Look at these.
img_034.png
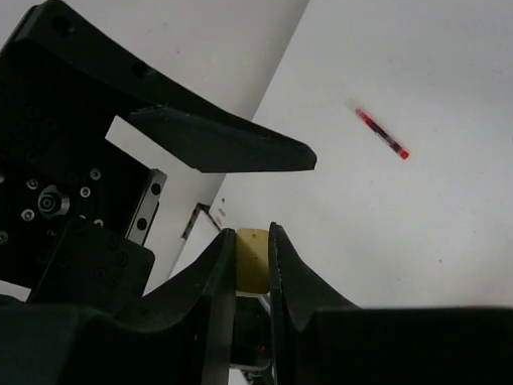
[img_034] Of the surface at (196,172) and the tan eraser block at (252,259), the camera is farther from the surface at (196,172).
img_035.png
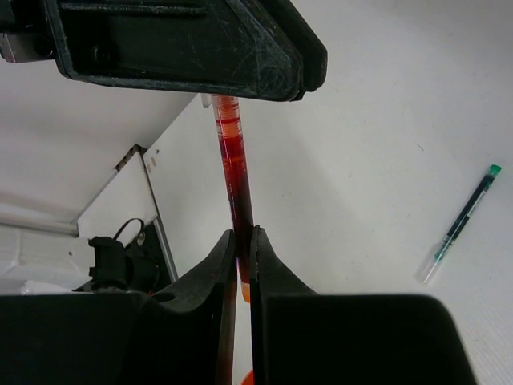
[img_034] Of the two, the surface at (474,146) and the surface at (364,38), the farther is the surface at (364,38).
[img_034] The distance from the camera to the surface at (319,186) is 601 millimeters.
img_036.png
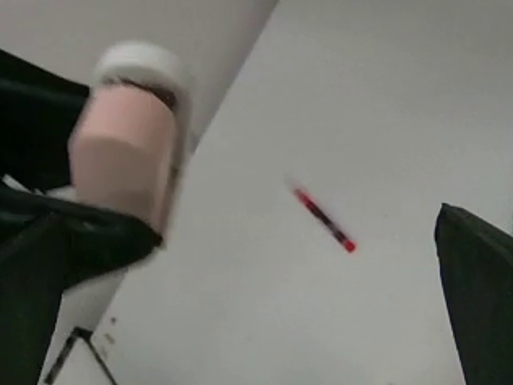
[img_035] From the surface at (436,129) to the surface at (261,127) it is 263 millimeters.
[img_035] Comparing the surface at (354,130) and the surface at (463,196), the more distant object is the surface at (354,130).
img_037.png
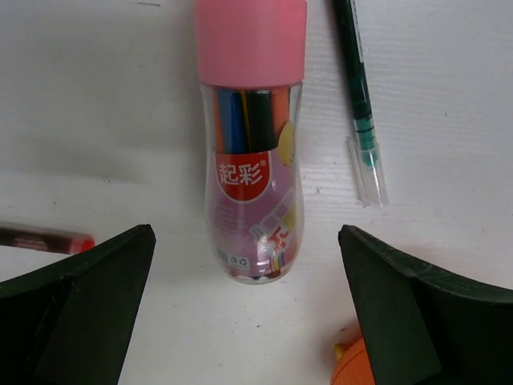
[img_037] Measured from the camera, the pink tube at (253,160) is 125 millimeters away.
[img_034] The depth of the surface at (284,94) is 711 millimeters.
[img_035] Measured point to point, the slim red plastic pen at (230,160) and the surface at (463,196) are 308 millimeters apart.
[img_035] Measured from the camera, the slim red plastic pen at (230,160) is 126 millimeters away.
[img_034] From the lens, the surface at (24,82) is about 154 millimeters away.
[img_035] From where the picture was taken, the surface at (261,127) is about 530 millimeters away.
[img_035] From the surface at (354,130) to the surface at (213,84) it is 357 millimeters.
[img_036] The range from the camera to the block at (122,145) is 156 millimeters.
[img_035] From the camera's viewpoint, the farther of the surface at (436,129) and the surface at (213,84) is the surface at (436,129).
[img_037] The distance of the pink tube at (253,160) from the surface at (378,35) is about 85 millimeters.
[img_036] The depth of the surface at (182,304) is 787 millimeters.
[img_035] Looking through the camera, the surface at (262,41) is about 90 millimeters away.
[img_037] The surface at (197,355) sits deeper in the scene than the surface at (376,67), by 103 millimeters.
